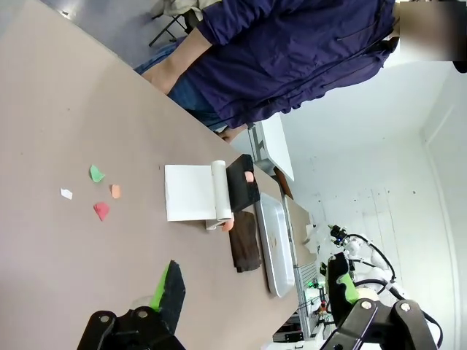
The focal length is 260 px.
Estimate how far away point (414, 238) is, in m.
2.902
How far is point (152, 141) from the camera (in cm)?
44.3
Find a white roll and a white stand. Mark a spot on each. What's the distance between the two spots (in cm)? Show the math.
White roll: at (217, 167), depth: about 47.3 cm
White stand: at (197, 189), depth: about 46.2 cm
Offset across the image: about 5.2 cm
Depth offset = 47.3 - 46.2 = 1.1 cm
Total distance = sqrt(offset across the image^2 + depth offset^2) = sqrt(5.2^2 + 1.1^2) = 5.3 cm
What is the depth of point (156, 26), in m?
2.041
